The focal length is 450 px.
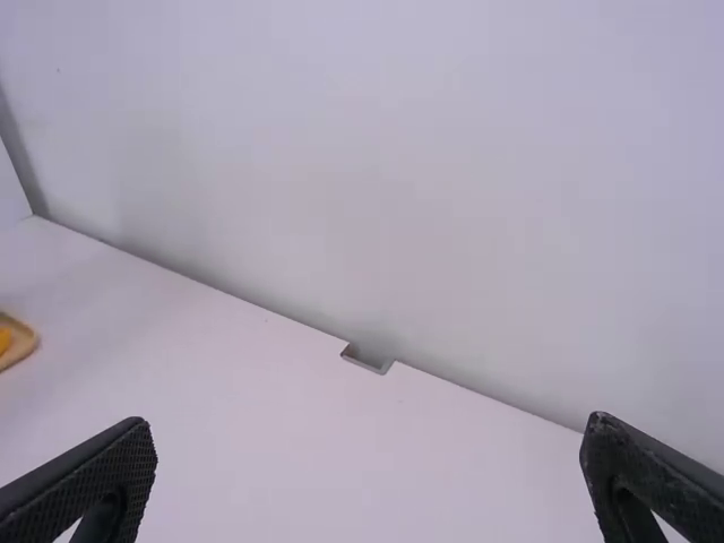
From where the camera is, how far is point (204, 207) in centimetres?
63.9

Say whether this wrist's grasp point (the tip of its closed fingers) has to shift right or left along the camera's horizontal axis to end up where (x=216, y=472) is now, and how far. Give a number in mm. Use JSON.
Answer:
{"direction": "left", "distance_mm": 141}

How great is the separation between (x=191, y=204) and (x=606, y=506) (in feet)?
2.152

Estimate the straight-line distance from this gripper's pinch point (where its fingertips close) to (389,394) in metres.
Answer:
0.434

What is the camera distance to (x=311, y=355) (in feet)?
1.846

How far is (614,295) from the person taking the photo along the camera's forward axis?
420mm

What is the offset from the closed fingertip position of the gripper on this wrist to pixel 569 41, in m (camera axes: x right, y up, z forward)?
(0.161, 0.220, 0.251)

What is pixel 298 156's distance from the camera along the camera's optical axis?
51.9cm

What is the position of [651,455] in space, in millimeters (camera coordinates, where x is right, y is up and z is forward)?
(47, -29, 72)

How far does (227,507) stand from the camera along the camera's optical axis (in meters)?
0.394

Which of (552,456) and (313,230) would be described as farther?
(313,230)

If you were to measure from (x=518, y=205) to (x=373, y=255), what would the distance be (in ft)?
0.591

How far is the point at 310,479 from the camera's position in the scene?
1.381ft

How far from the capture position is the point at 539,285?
452 millimetres

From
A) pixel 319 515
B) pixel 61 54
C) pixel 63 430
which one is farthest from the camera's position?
pixel 61 54

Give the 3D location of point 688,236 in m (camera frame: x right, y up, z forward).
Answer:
(0.273, 0.033, 0.369)

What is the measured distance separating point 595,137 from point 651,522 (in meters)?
0.358

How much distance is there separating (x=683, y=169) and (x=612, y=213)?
60mm

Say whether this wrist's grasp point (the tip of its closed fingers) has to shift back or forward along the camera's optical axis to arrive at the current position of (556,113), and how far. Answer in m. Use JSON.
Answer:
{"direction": "forward", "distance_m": 0.278}

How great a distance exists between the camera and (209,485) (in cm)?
41.1

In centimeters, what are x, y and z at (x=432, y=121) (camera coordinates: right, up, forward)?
(6.7, 14.9, 42.6)

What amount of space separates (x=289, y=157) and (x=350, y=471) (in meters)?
0.352

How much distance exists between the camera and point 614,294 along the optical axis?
419 millimetres

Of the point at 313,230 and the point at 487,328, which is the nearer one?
the point at 487,328

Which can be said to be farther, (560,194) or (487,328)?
(487,328)

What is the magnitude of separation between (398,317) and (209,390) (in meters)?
0.240

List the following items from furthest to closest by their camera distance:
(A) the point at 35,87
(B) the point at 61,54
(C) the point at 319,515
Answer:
(A) the point at 35,87 > (B) the point at 61,54 > (C) the point at 319,515
